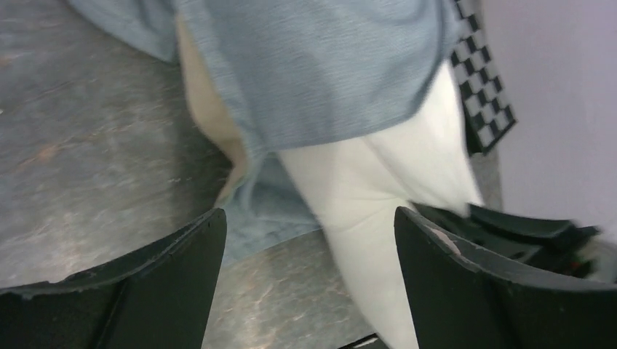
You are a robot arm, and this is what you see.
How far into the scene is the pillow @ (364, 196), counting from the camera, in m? 0.295 meters
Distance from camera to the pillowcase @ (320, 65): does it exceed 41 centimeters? No
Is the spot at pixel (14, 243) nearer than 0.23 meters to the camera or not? No
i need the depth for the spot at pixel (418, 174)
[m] 0.252 meters
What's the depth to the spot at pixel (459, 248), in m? 0.095 meters
